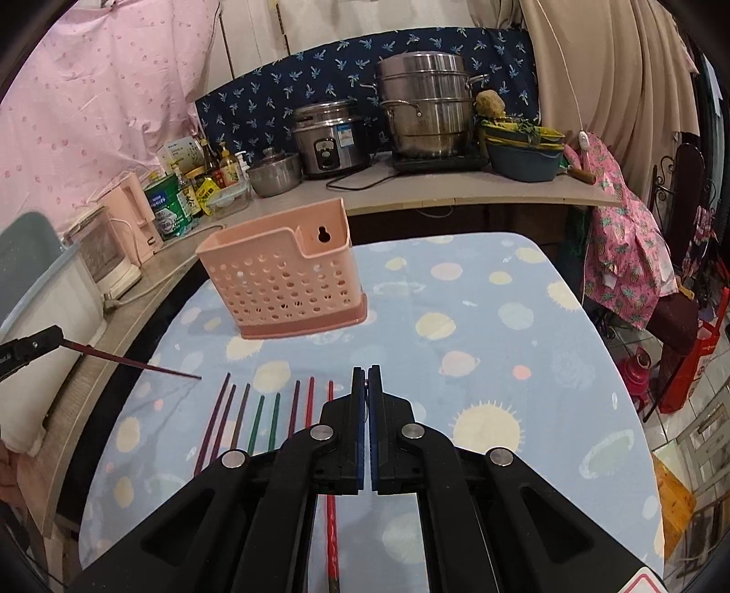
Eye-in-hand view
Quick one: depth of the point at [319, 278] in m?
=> 0.319
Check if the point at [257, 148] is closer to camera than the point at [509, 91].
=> No
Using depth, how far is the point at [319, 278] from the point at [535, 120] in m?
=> 1.030
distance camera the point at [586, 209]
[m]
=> 0.616
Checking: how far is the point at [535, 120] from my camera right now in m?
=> 0.734
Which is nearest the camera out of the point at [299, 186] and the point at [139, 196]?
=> point at [139, 196]
